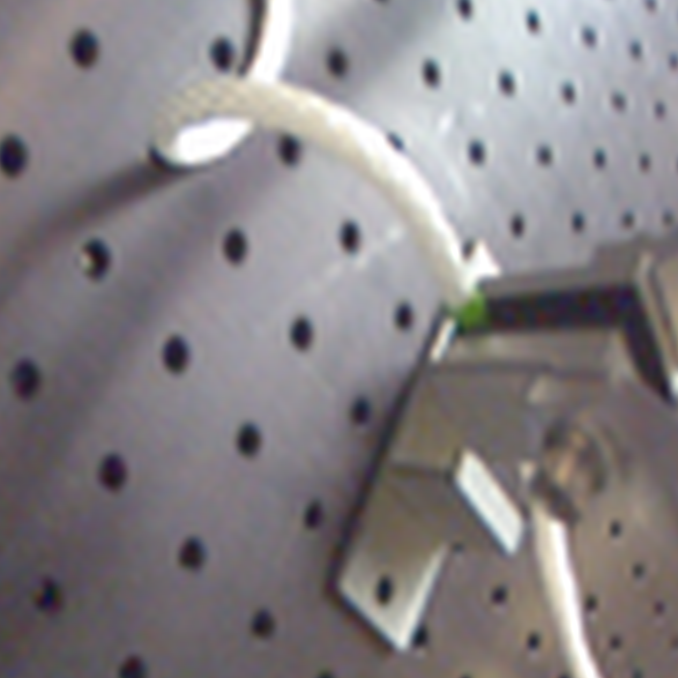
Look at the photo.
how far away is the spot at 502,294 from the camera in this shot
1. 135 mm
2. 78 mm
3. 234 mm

1.

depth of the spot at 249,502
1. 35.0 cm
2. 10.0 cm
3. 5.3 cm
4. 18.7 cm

4.

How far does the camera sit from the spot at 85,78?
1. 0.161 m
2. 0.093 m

1.

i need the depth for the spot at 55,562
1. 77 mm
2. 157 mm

2.

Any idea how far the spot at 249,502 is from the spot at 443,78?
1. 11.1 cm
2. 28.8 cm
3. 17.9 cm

1.

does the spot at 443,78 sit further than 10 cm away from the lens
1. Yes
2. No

1.

